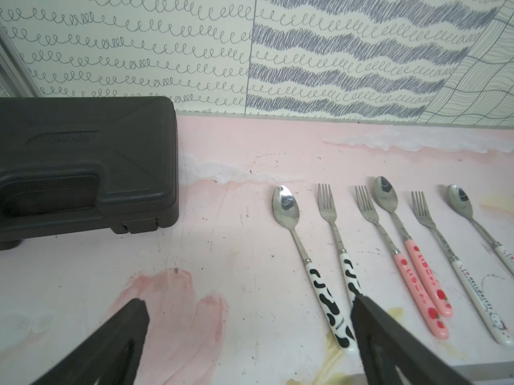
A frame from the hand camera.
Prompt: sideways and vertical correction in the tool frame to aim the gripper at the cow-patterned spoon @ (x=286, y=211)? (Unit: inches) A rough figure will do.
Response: Shift 2in right and 3in down.

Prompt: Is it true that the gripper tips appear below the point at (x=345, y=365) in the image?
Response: No.

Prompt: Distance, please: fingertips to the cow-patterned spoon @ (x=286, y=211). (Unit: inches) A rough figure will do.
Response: That's about 8in.

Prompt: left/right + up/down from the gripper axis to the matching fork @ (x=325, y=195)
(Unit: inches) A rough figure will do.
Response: It's 4in right and 3in down in the gripper's frame.

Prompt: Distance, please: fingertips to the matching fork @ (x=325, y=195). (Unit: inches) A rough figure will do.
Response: That's about 10in.

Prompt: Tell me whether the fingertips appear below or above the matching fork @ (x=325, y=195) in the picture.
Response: The fingertips appear below the matching fork @ (x=325, y=195) in the picture.

